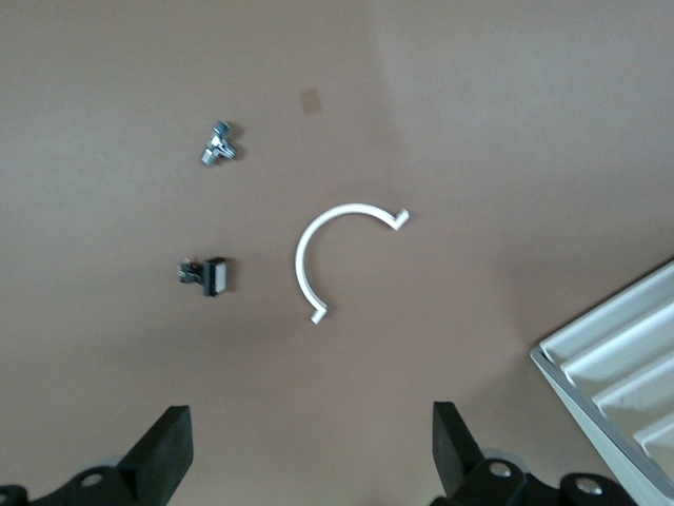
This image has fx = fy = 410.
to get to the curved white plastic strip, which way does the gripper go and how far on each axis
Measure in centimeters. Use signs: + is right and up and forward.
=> 4.8, 9.1, 38.7
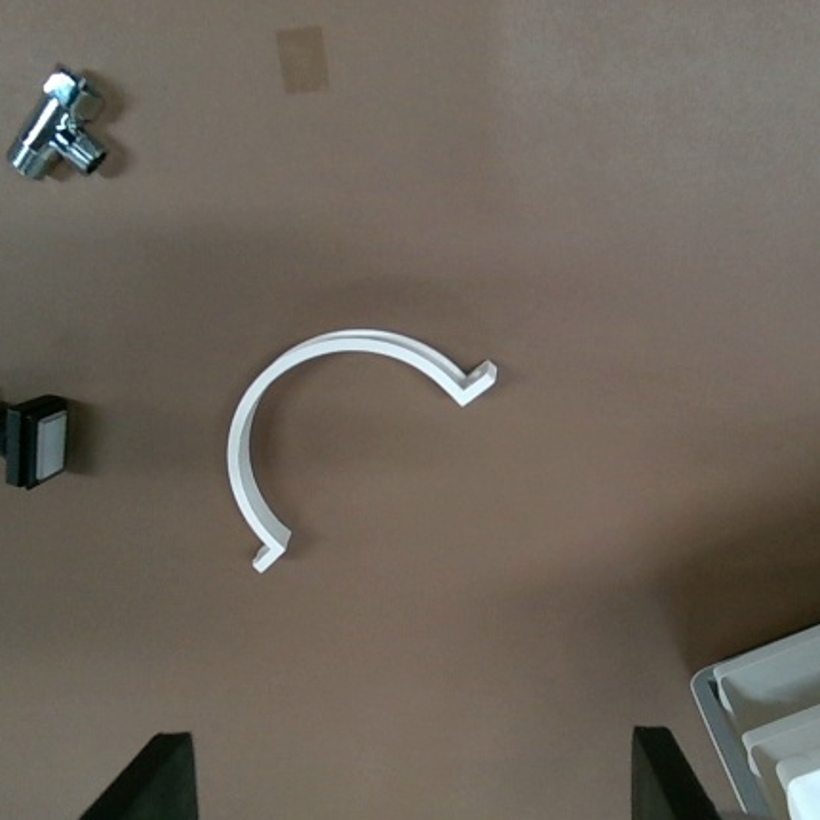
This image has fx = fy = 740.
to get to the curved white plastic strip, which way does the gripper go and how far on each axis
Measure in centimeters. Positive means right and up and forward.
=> -2.9, 10.6, 26.4
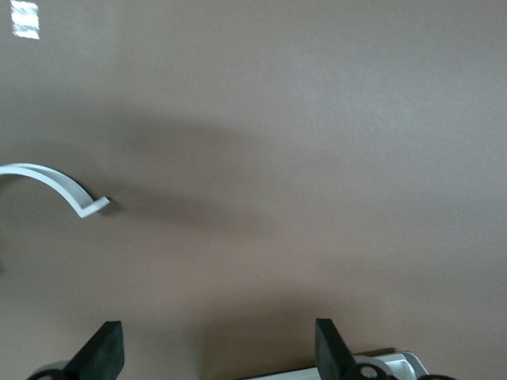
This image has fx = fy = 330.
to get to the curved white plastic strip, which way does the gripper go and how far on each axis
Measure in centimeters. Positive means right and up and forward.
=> -17.6, 6.6, 18.2
